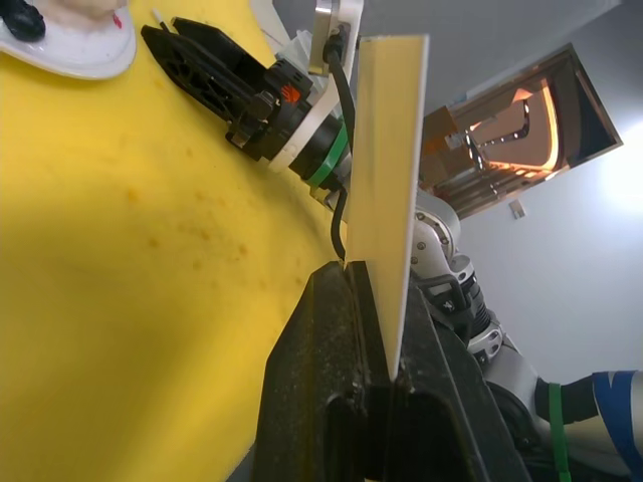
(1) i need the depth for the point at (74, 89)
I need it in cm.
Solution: Its depth is about 16.9cm.
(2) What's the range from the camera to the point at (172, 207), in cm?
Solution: 19.1cm from the camera.
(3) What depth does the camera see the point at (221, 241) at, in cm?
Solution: Roughly 21.4cm from the viewpoint.
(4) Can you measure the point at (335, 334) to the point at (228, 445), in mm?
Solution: About 121mm.
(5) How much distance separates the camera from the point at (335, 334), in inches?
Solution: Estimated at 2.6in.
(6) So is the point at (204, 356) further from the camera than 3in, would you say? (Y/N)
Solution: Y
